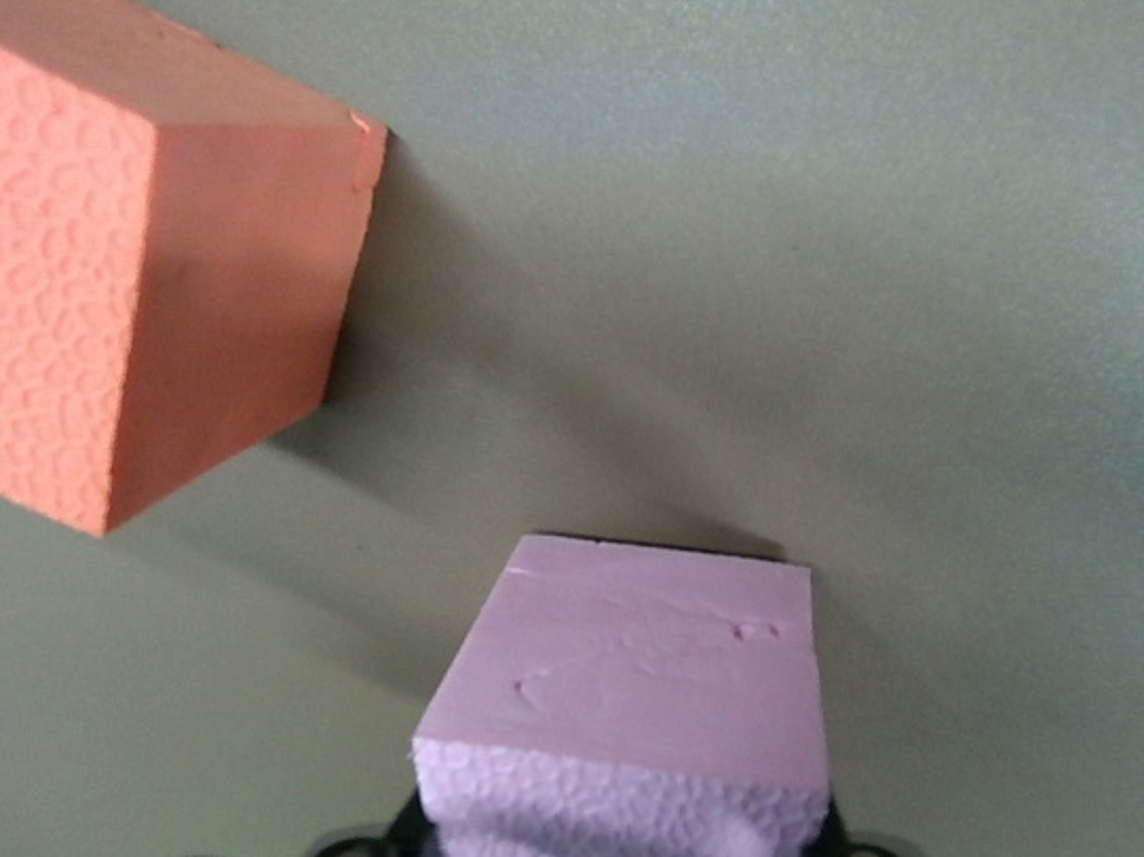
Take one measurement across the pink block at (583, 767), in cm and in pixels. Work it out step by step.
Physical size ≈ 6.0 cm
Edges: (416, 767), (826, 767)
Size in the image = 826 - 416 = 410 px
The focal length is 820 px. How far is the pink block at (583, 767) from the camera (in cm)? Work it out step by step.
Depth = focal length · physical size / size in the image = 820 · 6.0 / 410 = 12.0 cm
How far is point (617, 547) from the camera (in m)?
0.171
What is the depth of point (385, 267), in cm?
15.6
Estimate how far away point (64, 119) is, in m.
0.091
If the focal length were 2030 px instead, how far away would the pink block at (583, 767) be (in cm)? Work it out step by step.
Depth = focal length · physical size / size in the image = 2030 · 6.0 / 410 = 29.7 cm
